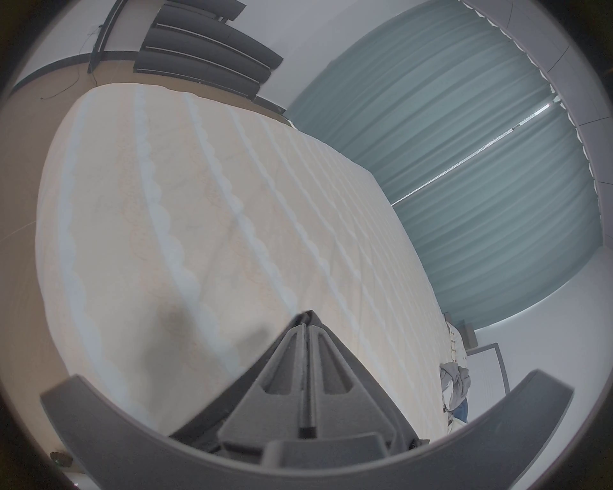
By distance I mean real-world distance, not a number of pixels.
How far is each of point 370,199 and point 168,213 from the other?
70.6cm

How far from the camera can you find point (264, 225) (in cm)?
18.5

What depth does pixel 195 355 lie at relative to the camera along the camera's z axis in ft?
0.283

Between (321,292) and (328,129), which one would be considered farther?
(328,129)

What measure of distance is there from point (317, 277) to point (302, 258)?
3.1 cm

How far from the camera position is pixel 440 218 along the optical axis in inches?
48.42

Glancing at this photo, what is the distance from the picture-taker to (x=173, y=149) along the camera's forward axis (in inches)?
5.26

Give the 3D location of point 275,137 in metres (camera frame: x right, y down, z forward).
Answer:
(-0.063, -0.225, 0.307)

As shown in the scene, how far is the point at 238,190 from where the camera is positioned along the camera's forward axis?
0.179m

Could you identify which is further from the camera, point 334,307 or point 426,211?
point 426,211

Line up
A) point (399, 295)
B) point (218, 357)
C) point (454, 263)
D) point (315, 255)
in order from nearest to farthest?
point (218, 357) < point (315, 255) < point (399, 295) < point (454, 263)

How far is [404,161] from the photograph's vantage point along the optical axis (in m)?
1.269

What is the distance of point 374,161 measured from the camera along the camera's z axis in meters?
1.429

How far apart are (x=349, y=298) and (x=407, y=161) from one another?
1.566m

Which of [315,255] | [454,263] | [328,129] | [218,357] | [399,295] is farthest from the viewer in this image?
[328,129]

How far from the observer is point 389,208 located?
98.3 cm

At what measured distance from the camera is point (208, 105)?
7.86 inches

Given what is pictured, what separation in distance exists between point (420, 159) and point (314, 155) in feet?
4.430

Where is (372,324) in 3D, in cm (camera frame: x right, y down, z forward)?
(11.3, 13.5, 25.4)

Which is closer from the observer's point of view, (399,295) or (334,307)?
(334,307)

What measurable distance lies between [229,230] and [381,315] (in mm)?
301

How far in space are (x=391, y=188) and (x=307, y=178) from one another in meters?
1.407

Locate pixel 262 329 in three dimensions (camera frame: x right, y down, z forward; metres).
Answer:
(-0.037, 0.072, 0.130)
